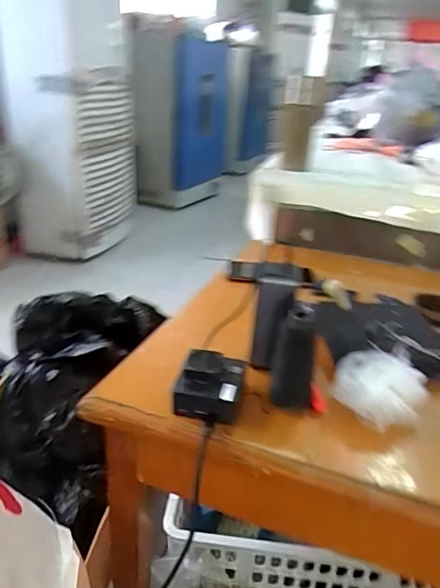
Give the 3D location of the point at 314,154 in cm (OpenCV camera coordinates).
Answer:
(28.2, -41.5, 136.5)

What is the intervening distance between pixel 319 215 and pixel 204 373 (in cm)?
59.8

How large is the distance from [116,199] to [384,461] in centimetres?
200.6

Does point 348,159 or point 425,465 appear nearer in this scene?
point 425,465

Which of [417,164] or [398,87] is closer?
[417,164]

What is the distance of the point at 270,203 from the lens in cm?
99.6

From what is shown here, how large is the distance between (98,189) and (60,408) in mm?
1393

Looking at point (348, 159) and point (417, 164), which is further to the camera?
point (348, 159)

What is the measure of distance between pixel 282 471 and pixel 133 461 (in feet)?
0.623

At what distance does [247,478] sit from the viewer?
47.5 cm

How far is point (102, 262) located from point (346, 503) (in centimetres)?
191.0

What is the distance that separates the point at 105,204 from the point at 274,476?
77.83 inches

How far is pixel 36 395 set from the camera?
1.013 metres

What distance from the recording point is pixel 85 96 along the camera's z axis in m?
1.909

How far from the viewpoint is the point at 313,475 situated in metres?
0.444

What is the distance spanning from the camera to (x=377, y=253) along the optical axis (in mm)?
1017

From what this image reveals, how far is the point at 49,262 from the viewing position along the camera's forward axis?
2227 millimetres

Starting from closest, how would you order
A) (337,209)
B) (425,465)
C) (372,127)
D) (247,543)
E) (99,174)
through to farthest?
1. (425,465)
2. (247,543)
3. (337,209)
4. (372,127)
5. (99,174)

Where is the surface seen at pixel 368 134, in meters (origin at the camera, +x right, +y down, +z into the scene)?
(0.517, -0.555, 1.586)

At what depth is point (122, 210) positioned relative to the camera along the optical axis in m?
2.283

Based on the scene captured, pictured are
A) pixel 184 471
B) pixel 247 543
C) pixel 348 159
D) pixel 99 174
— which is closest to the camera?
pixel 184 471

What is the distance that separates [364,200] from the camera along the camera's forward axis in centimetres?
97.0

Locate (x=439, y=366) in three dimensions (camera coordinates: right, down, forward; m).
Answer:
(0.284, 0.093, 0.593)
